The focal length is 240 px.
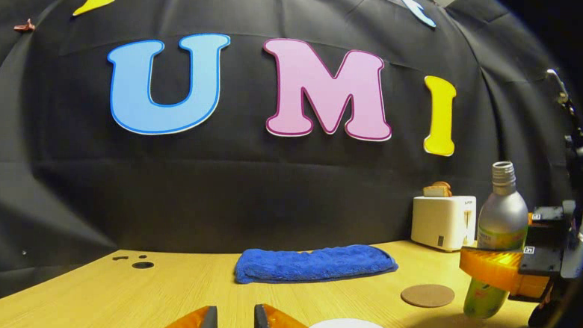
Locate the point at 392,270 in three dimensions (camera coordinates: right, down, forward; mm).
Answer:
(229, 237, 431)

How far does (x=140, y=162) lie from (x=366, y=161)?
60.1cm

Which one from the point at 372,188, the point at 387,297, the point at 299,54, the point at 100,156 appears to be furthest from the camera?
the point at 372,188

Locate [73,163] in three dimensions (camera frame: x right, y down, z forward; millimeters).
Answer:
(-569, -30, 443)

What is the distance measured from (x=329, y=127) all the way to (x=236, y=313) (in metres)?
0.522

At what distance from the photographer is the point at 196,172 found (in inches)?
21.51

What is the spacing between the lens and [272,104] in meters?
0.589

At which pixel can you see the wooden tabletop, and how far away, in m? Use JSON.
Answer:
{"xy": [72, 311], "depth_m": 0.155}

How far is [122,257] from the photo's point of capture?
45.6cm

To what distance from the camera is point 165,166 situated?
0.526m

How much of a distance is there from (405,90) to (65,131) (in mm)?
1017

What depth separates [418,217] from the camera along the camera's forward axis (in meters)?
0.678

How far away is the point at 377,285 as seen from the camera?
367mm

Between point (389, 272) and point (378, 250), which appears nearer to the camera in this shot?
point (389, 272)

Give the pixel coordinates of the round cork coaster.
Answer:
(428, 295)

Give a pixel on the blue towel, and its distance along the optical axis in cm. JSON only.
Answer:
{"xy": [315, 264], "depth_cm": 45.4}

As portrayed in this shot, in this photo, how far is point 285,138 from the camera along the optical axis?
0.598 meters

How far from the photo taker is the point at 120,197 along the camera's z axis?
1.620ft

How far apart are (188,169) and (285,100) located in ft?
1.019

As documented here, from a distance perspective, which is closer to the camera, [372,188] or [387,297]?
[387,297]
